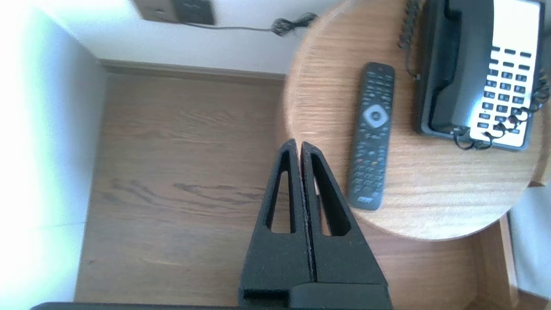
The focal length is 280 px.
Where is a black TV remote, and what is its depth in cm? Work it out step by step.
Pixel: (372, 136)
Endpoints: (362, 208), (380, 63)
Span in pixels = √((380 - 362)² + (208 - 63)²) = 146 px
Physical span ≈ 21.5 cm
Depth = focal length × physical span / span in pixels = 280 × 21.5 / 146 = 41.2 cm
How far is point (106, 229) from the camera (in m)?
0.960
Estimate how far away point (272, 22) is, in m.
0.738
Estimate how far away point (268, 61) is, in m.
0.956
